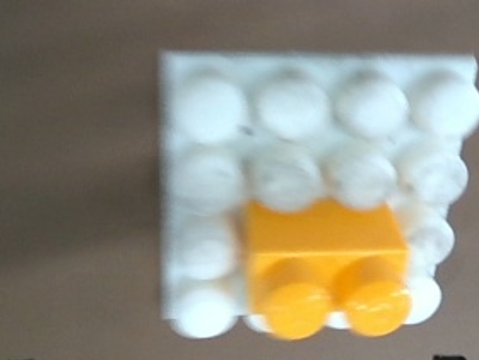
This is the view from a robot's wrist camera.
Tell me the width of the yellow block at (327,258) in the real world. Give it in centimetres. 6.1cm
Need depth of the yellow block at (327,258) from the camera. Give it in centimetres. Depth: 25.2cm.
